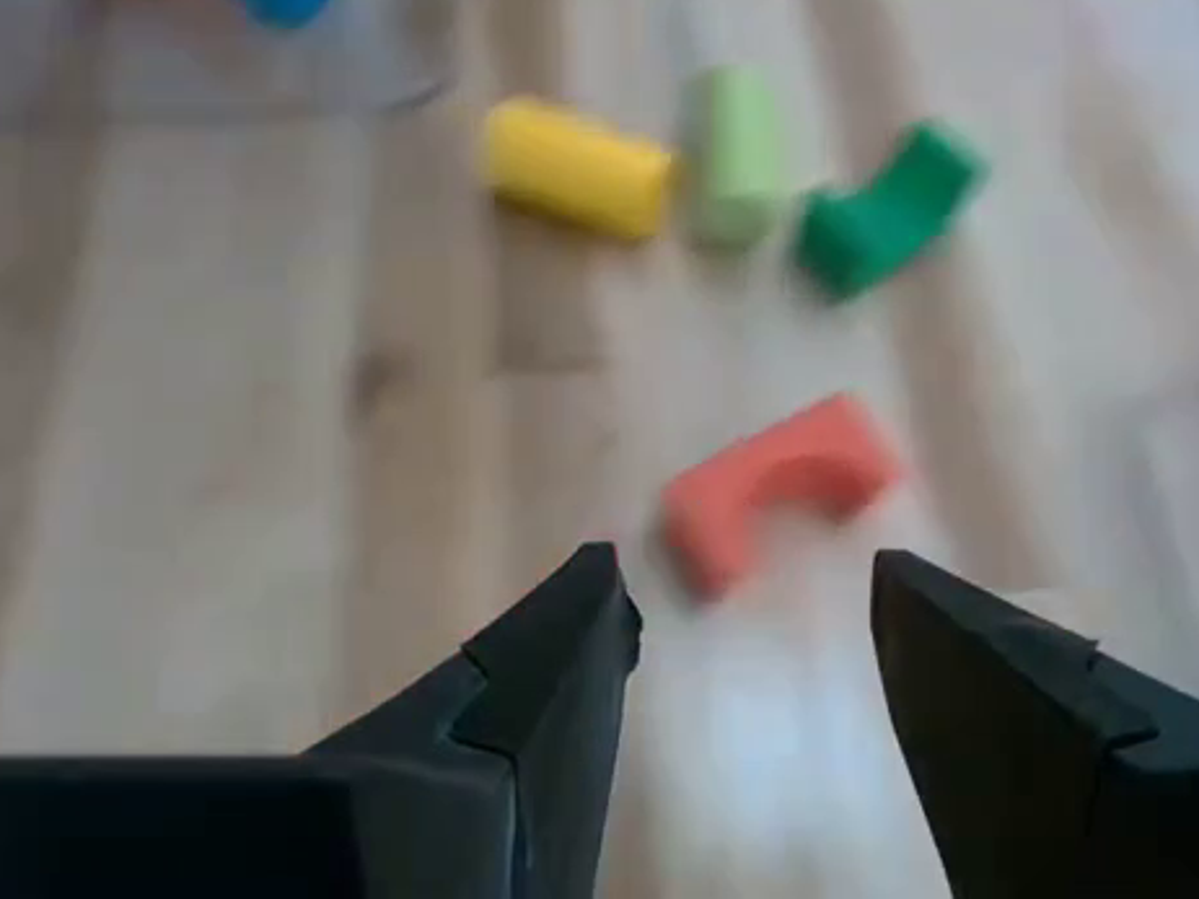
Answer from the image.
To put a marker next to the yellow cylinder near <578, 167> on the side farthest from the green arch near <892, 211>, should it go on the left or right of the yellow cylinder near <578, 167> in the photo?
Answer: Left
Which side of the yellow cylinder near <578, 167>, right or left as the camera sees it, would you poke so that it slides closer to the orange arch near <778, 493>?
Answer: Left
